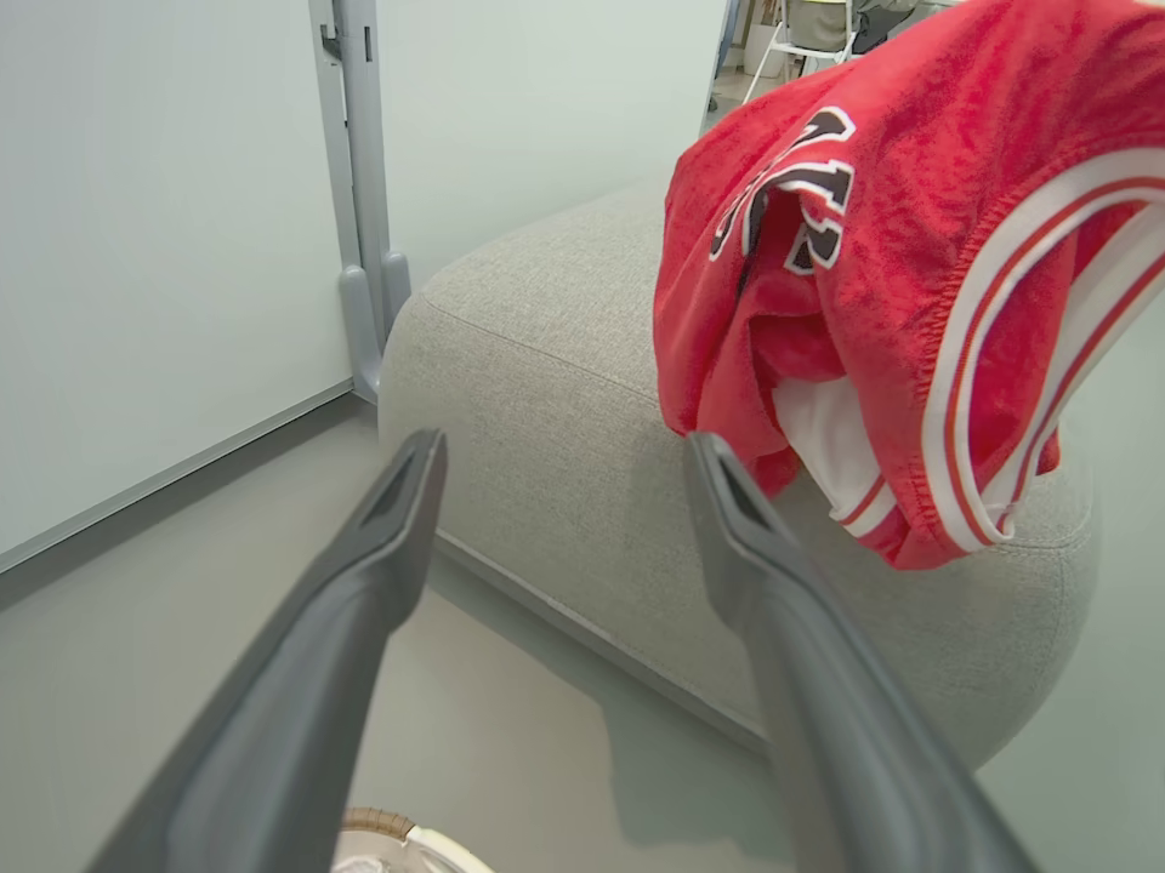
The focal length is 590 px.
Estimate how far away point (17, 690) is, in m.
0.511
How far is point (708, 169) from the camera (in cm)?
25.0
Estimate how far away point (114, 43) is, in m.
0.464
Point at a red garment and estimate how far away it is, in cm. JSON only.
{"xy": [943, 207], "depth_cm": 18.6}
